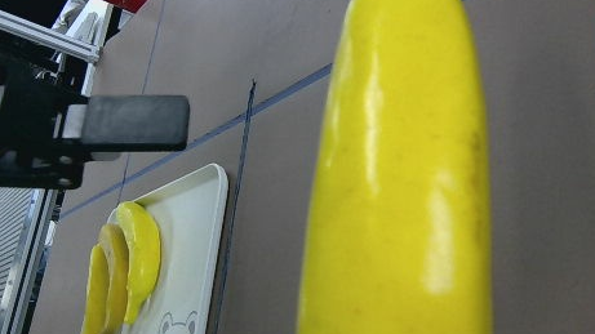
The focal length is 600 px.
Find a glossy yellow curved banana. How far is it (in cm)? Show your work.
Position in the image: (111, 239)
Opposite edges: (112, 224), (115, 333)
Size in the image = sqrt((115 - 112)^2 + (333 - 224)^2) = 109 px
Physical size: about 14.4 cm
Depth = focal length * physical size / size in the image = 600 * 14.4 / 109 = 79.3 cm
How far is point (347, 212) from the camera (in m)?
0.124
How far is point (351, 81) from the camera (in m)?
0.138
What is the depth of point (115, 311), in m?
0.739
